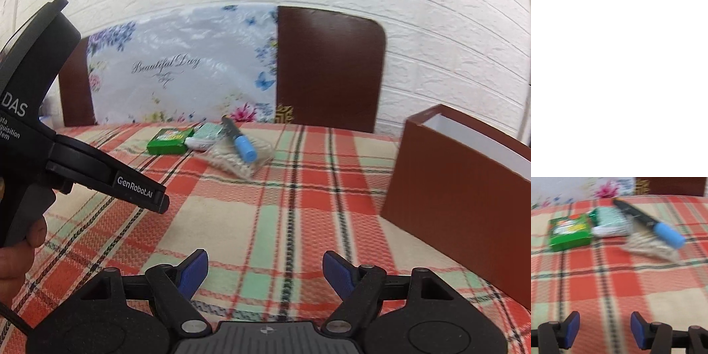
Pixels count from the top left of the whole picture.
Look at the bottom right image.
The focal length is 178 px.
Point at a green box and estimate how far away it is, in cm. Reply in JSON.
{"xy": [570, 232], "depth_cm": 23.4}
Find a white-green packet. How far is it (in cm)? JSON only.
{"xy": [612, 222], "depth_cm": 23.4}
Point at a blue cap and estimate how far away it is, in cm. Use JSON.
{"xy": [670, 235], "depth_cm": 20.1}
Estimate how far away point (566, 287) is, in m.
0.192
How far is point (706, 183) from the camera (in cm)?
35.6
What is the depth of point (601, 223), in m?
0.233
